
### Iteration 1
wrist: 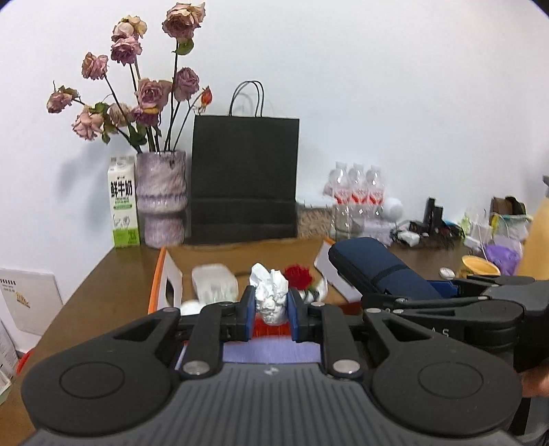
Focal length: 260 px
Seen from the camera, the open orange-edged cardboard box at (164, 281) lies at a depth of 35.5 cm.

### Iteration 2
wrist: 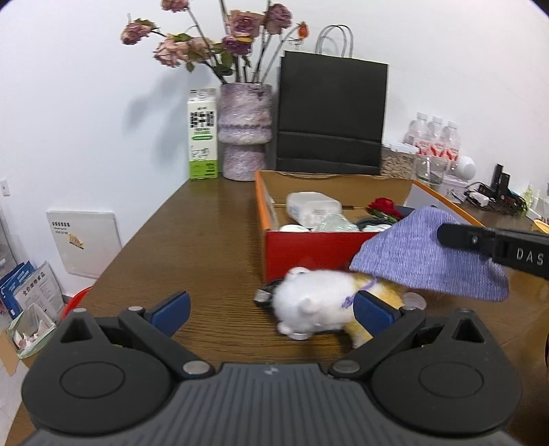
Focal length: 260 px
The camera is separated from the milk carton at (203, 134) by 59.1 cm.

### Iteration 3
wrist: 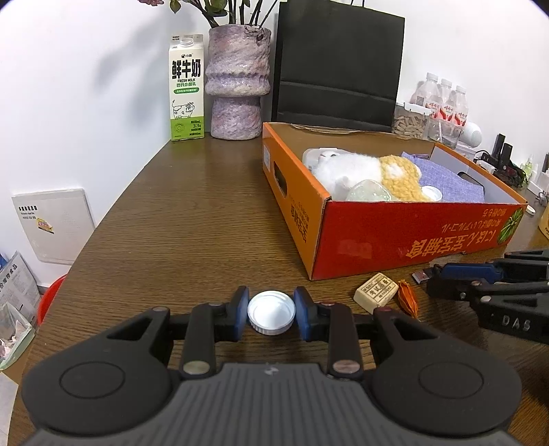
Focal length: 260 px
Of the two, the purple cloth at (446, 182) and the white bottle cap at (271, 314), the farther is the purple cloth.
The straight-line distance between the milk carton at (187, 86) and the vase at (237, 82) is 11.0 cm.
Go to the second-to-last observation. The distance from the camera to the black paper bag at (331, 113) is 54.8 cm.
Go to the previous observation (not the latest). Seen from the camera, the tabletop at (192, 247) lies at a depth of 35.7 cm.

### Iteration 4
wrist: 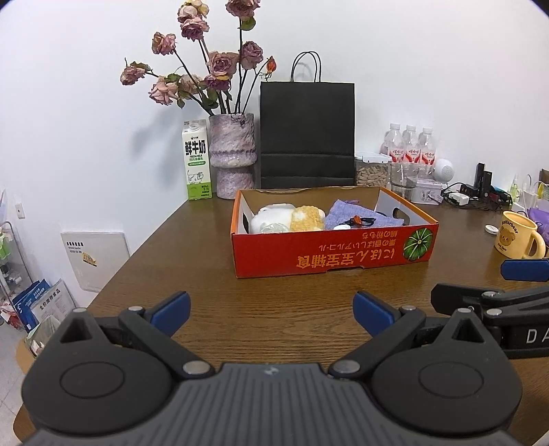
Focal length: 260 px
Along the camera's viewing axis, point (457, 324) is 7.0 cm out.
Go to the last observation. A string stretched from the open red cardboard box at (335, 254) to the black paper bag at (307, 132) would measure 41.0 cm.
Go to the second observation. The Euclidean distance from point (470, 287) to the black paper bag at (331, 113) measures 50.5 cm.
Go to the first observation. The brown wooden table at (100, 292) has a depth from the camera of 39.5 cm.
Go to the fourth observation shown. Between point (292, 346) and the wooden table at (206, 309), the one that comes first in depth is point (292, 346).
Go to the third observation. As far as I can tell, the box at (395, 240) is 18.5 cm from the camera.
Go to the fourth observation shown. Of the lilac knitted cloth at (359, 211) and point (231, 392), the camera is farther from the lilac knitted cloth at (359, 211).
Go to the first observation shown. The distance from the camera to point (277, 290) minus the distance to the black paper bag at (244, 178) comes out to -46.2 cm.
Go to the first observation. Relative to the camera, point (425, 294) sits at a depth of 19.1 cm.
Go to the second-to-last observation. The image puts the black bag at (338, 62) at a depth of 42.3 cm.
